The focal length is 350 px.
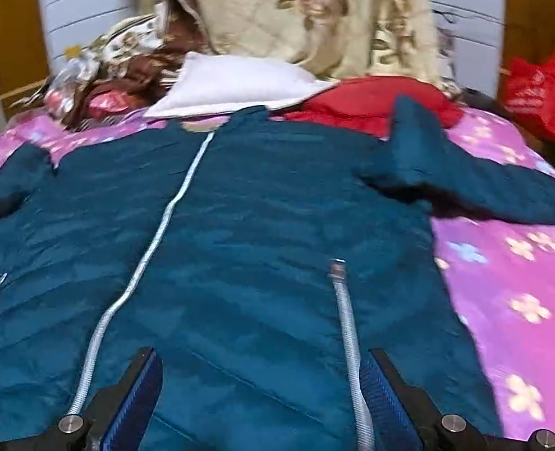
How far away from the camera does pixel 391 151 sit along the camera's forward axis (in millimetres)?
390

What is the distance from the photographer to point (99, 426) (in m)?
0.064

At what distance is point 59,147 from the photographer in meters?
0.699

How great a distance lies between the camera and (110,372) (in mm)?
191

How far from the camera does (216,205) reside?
37.3cm

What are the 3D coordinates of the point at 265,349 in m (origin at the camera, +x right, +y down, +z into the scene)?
(-0.007, 0.080, 0.214)

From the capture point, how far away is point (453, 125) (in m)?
0.699

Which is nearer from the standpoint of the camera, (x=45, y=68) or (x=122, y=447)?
(x=122, y=447)

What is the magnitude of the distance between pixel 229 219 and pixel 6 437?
276 millimetres

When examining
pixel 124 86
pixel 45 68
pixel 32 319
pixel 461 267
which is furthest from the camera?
pixel 45 68

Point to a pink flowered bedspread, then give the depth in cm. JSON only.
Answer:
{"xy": [550, 304], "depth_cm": 27.2}

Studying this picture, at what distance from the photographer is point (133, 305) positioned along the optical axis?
24.3cm

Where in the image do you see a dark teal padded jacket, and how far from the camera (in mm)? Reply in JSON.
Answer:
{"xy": [242, 259], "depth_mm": 288}

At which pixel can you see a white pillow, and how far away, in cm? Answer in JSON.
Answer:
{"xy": [236, 86], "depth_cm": 75.3}

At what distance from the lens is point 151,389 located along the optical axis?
0.092 metres

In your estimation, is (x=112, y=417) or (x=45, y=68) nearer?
(x=112, y=417)

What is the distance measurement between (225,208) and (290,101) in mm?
438

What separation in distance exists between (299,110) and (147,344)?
0.624 m

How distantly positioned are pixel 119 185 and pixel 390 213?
0.343 m

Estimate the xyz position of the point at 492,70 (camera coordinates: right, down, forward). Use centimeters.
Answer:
(85.4, -63.7, 108.6)
